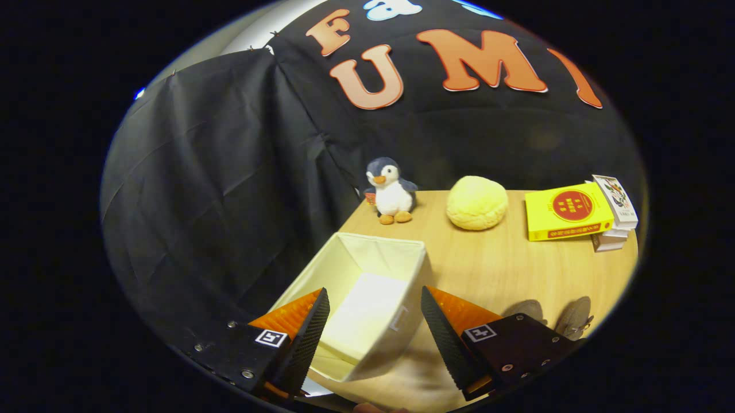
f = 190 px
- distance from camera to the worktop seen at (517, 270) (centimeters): 31
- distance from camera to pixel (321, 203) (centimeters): 98
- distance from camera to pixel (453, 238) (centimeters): 46
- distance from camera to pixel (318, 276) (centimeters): 36
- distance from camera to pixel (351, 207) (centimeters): 109
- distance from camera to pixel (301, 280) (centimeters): 33
